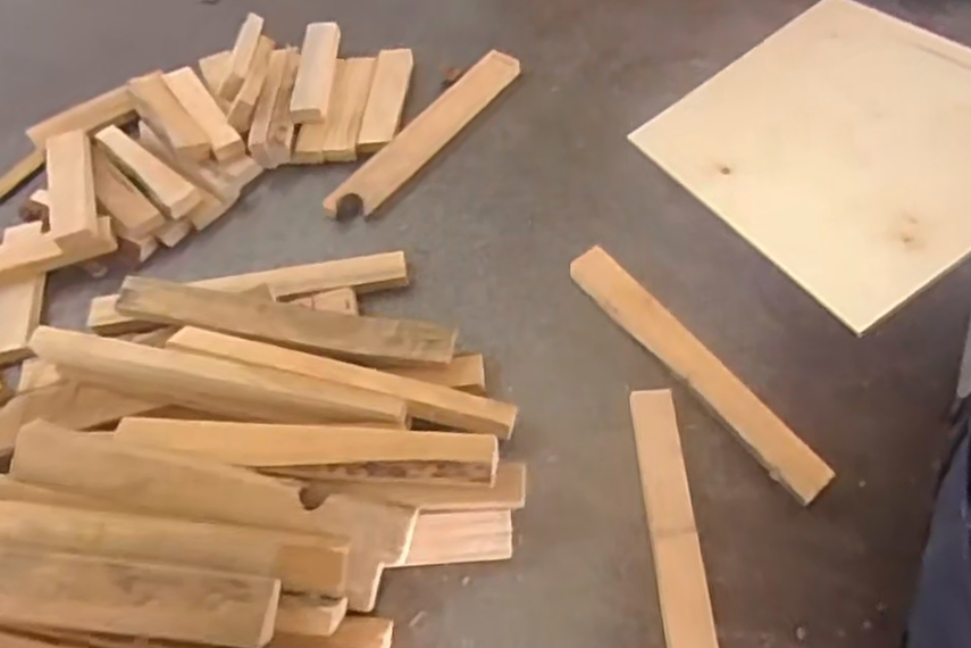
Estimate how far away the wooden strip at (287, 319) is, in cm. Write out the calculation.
Opposite edges: (117, 298), (453, 351)
Physical span ≈ 29.2 cm
Span in the image = sqrt((453 - 117)^2 + (351 - 298)^2) = 340 px
Focal length ≈ 800 px
Depth = focal length * physical span / span in the image = 800 * 29.2 / 340 = 68.7 cm
